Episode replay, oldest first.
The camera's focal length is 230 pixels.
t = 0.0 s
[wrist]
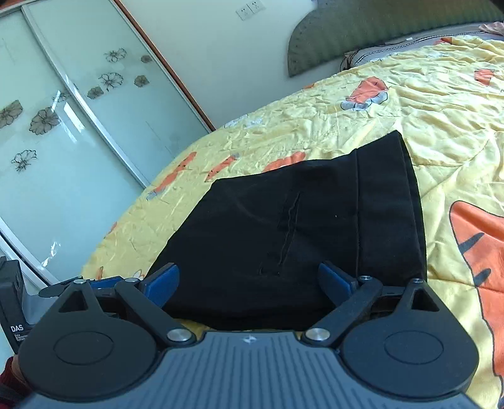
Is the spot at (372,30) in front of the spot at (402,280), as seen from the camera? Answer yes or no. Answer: no
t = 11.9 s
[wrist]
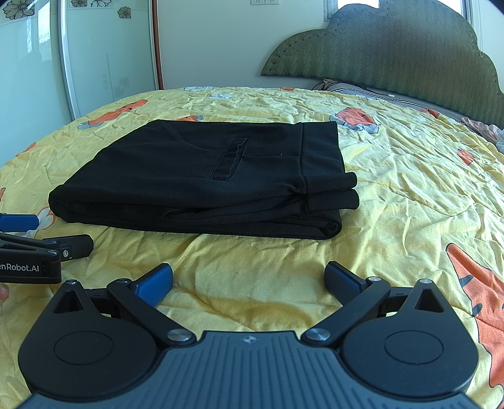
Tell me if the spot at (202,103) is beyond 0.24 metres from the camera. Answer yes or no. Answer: yes
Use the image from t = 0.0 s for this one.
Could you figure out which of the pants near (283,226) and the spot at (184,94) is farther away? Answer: the spot at (184,94)
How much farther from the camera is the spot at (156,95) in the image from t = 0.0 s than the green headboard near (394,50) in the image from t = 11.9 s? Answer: 0.394 metres
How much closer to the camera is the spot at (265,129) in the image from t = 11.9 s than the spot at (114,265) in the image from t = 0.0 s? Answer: 0.179 metres
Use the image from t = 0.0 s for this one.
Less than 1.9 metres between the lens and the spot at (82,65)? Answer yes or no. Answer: yes
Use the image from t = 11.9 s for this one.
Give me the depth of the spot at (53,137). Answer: 0.402 metres
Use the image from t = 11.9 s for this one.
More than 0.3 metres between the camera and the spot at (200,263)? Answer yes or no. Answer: no
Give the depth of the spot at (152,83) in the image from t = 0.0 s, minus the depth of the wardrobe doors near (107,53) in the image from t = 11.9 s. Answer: 0.455 metres
